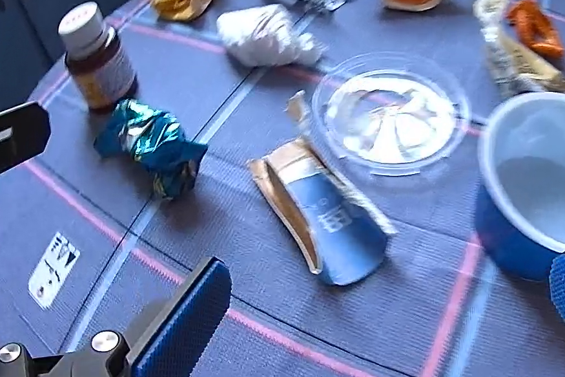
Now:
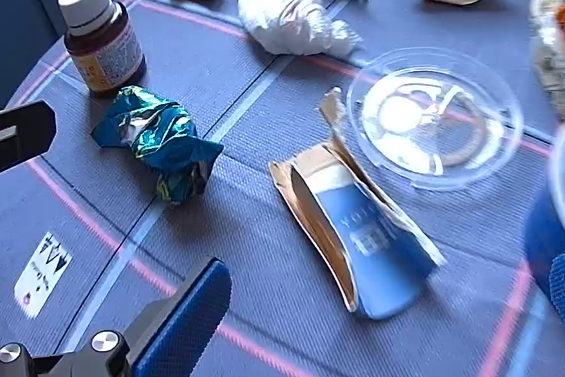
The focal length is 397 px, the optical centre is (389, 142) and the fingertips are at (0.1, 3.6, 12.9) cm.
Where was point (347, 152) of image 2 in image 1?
[314, 147]
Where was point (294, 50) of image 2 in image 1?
[267, 62]
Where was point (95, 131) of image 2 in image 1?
[97, 142]
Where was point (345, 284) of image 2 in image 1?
[315, 258]
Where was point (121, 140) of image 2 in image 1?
[121, 147]
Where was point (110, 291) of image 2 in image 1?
[114, 279]
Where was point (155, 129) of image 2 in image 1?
[150, 135]
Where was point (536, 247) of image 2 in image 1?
[480, 219]
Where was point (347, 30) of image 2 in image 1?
[314, 41]
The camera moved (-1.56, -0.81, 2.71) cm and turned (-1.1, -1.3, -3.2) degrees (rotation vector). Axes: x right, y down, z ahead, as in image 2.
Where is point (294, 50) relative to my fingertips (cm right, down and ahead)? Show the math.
Match in image 1: (267, 62)
Lens distortion: too large to triangulate
Depth by eye ~ 21.6 cm
Right of the camera ~ -5.4 cm
Down from the camera ~ -5.2 cm
From the fingertips = (right, down, depth) - fingertips = (-5.4, -5.2, 21.6) - (0.1, 3.6, 12.9) = (-5.5, -8.8, 8.7) cm
Between the fingers? no
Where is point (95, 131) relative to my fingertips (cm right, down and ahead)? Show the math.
Match in image 1: (97, 142)
Lens distortion: too large to triangulate
Depth by eye ~ 16.9 cm
Right of the camera ~ -15.6 cm
Down from the camera ~ -0.6 cm
From the fingertips = (right, down, depth) - fingertips = (-15.6, -0.6, 16.9) - (0.1, 3.6, 12.9) = (-15.7, -4.2, 4.0) cm
Between the fingers? no
